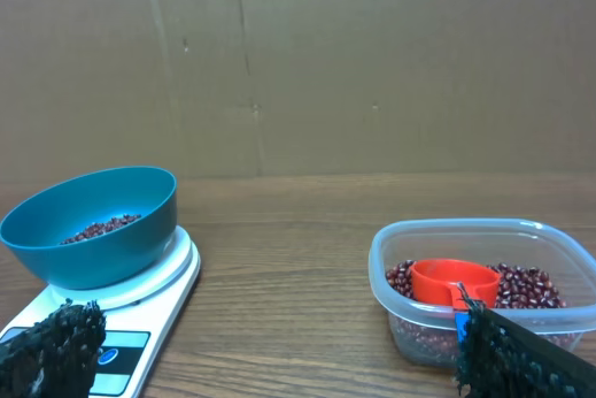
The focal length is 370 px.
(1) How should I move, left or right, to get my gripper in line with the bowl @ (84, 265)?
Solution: left
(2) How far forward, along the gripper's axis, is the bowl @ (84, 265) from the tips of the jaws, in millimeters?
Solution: 188 millimeters
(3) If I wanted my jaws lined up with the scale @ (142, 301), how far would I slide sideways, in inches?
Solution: 5.3 inches to the left
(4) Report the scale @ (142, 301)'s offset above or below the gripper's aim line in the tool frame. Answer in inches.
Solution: 6.7 inches down
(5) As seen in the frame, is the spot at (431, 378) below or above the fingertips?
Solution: below
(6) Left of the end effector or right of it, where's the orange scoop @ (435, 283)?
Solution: right
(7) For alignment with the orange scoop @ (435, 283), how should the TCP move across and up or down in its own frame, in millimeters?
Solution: 109 millimeters to the right, then 105 millimeters down
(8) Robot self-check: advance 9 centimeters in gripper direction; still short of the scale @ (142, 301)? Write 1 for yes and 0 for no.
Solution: 1
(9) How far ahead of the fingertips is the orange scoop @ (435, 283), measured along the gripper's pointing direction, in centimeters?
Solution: 14.8 centimeters
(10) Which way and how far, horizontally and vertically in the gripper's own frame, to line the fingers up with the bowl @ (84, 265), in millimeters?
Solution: 174 millimeters to the left, then 119 millimeters down
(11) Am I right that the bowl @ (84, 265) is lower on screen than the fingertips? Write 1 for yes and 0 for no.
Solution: 0
